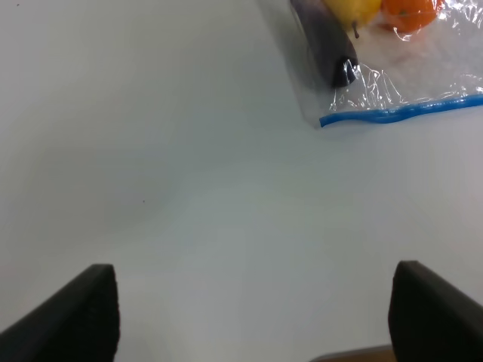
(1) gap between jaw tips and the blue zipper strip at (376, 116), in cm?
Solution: 34.0 centimeters from the fingertips.
